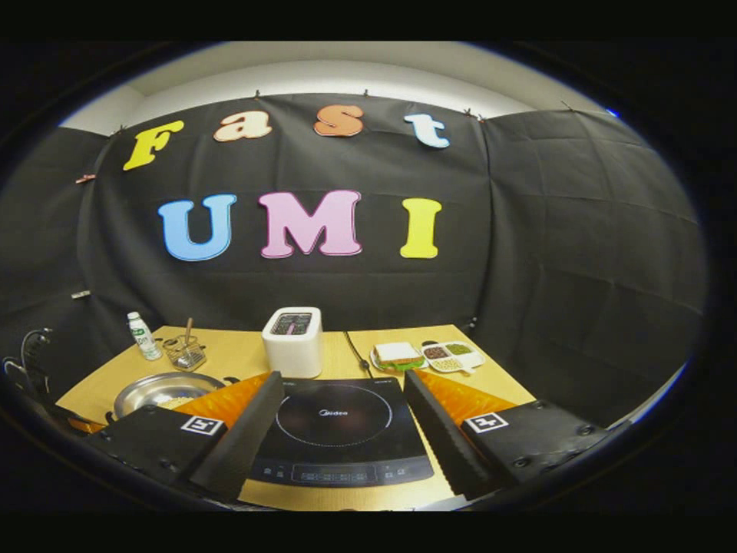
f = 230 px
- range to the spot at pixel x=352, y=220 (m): 0.874
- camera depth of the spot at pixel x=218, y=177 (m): 0.712
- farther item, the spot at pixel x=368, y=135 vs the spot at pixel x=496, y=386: spot at pixel x=368, y=135
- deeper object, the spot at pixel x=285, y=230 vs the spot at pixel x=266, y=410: spot at pixel x=285, y=230
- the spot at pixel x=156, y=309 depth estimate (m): 0.696
